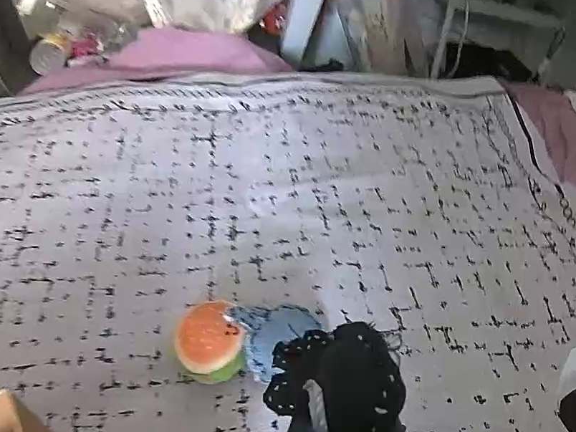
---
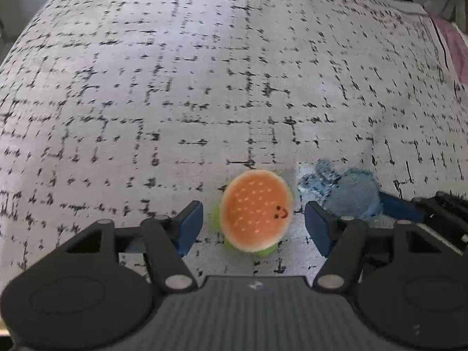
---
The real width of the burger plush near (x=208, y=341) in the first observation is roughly 5 centimetres.
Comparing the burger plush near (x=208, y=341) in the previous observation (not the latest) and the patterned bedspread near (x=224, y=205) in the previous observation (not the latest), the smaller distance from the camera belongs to the burger plush.
